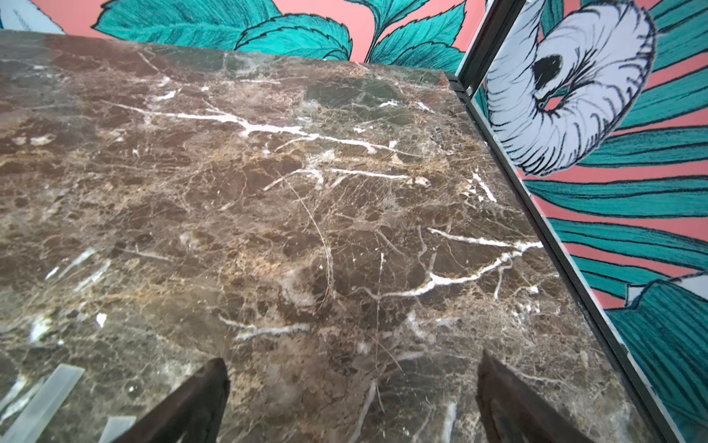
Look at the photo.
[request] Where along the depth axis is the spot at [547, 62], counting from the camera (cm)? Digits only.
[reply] 32.6
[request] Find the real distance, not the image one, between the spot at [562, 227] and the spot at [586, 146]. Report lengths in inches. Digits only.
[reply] 3.6
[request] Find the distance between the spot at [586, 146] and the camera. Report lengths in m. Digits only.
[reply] 0.284
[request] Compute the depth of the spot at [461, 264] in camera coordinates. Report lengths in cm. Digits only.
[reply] 21.9
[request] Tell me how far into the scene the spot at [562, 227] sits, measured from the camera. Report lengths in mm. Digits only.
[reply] 314
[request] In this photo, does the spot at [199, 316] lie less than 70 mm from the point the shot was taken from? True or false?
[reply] False
